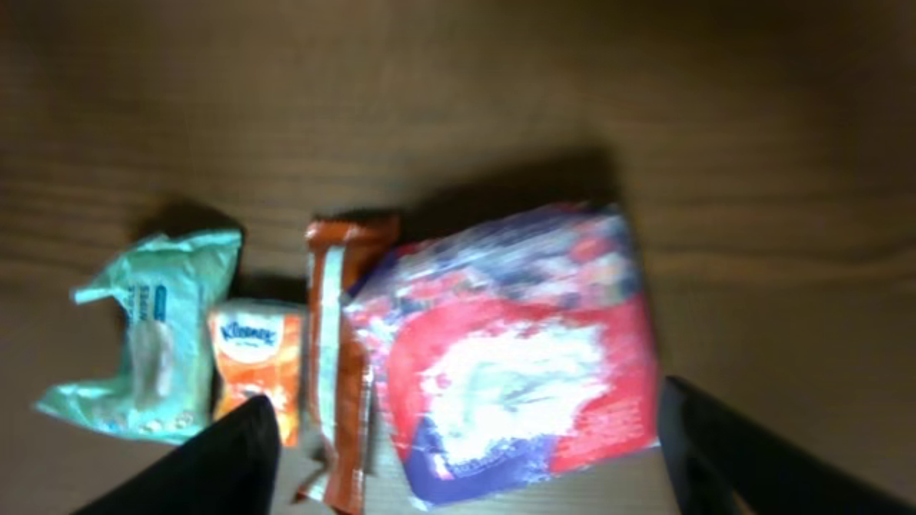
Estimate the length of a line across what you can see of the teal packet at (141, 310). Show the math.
Actual size ~ 10.4 cm
Opposite edges: (118, 435), (155, 236)
Size in the image = sqrt((155 - 118)**2 + (435 - 236)**2) = 202 px
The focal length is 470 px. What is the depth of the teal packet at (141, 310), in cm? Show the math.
Distance = focal length * actual size / size in the image = 470 * 10.4 / 202 = 24.2 cm
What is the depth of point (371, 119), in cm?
24.2
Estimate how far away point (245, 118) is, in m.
0.244
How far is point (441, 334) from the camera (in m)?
0.197
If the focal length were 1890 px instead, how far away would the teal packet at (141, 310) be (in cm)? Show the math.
Distance = focal length * actual size / size in the image = 1890 * 10.4 / 202 = 97.3 cm
